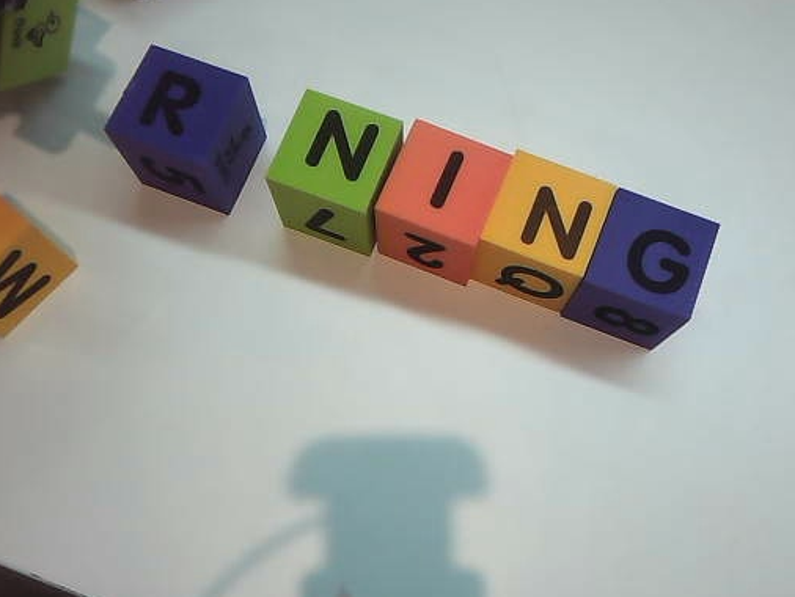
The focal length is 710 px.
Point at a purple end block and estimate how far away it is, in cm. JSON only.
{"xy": [184, 124], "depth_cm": 33.6}
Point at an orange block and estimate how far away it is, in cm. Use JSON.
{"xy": [445, 178], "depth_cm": 33.6}
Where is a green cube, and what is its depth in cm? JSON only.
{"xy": [341, 146], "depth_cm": 33.7}
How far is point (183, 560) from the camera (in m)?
0.337
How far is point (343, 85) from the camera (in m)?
0.403
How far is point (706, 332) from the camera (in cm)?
37.7
